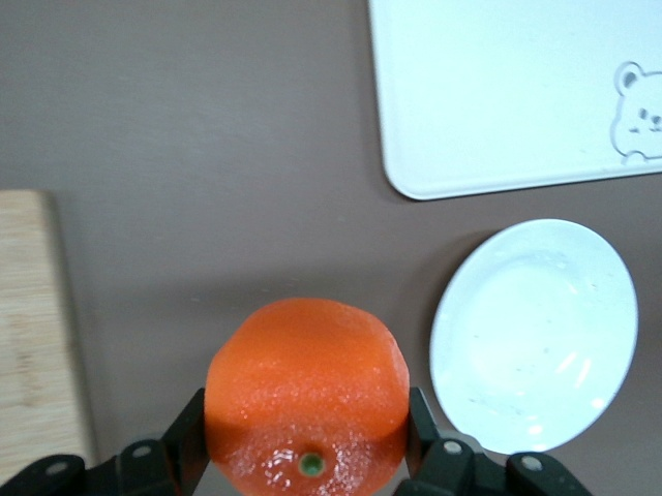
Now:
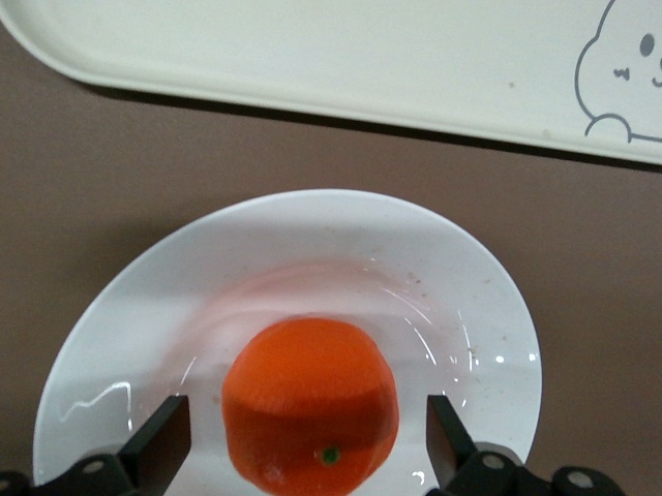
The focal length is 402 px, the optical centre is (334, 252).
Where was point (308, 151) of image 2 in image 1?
[499, 207]
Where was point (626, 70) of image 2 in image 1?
[635, 128]
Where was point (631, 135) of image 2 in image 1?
[646, 158]
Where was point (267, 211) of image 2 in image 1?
[504, 238]
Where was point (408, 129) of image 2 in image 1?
[539, 185]
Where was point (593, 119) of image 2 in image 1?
[625, 156]
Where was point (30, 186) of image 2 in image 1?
[394, 251]
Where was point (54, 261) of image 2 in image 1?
[405, 284]
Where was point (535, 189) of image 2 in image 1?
[604, 198]
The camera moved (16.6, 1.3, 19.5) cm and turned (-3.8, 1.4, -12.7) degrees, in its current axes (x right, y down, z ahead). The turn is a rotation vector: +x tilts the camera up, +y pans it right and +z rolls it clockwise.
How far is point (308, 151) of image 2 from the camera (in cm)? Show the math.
Same point in image 1: (499, 207)
Lens distortion: small
Without the rotation = (499, 207) rotated by (3.8, -1.4, 12.7) degrees = (497, 217)
Parallax in x = 497 - 308 = 189 px
Pixels from centre = 497 - 334 = 163 px
Depth = (focal length * move right - pixels from centre * move ahead) / parallax = (402 * 16.6 - 163 * 19.5) / 189 = (6673.2 - 3178.5) / 189 = 3494.7 / 189 = 18.5 cm
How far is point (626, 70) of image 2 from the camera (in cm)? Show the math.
Same point in image 1: (635, 128)
Lens distortion: small
Without the rotation = (635, 128) rotated by (3.8, -1.4, 12.7) degrees = (648, 170)
Parallax in y = 170 - 70 = 100 px
Pixels from centre = 170 - 252 = -82 px
Depth = (focal length * move down - pixels from centre * move ahead) / parallax = (402 * 1.3 - (-82) * 19.5) / 100 = (522.6 - (-1599)) / 100 = 2121.6 / 100 = 21.2 cm
